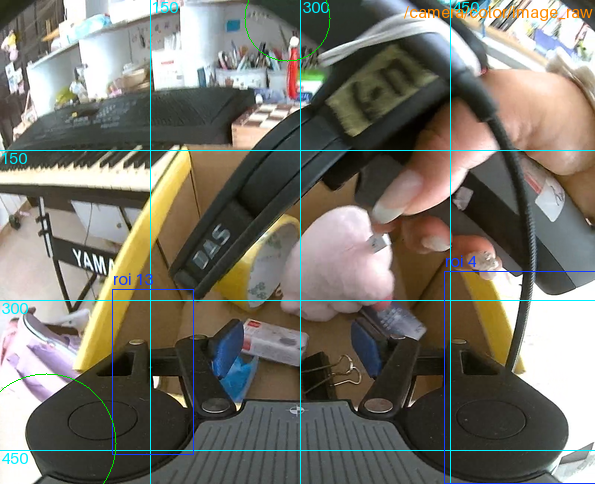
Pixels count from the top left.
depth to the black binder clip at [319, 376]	8.4 in
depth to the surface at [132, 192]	15.0 in
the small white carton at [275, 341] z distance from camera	8.5 in
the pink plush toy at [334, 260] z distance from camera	7.6 in
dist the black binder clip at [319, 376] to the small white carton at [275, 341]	1.9 in
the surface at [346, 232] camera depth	7.5 in
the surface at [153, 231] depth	7.4 in
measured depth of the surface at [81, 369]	3.9 in
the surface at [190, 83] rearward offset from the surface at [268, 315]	13.2 in
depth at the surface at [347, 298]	8.1 in
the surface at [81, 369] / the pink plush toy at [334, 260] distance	6.8 in
